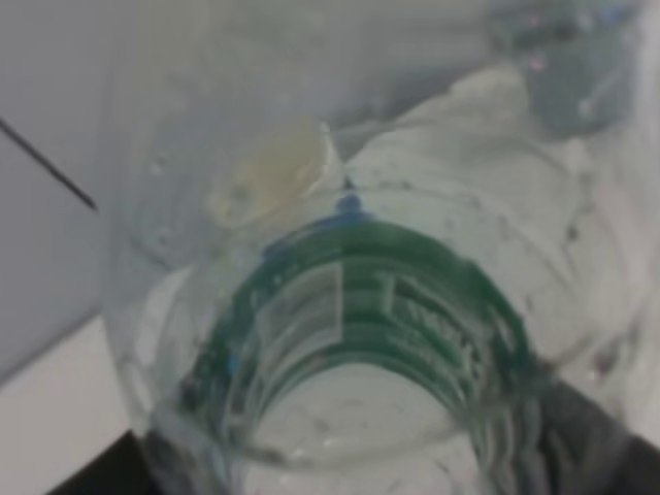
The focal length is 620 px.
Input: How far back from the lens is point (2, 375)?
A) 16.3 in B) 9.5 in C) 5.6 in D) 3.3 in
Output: A
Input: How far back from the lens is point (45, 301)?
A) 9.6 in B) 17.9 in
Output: B
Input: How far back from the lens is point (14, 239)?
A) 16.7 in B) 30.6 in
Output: A
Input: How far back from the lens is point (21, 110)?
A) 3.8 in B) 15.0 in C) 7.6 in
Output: B
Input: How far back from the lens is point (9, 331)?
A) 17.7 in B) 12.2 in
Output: A
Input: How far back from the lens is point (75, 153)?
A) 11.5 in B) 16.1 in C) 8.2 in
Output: B
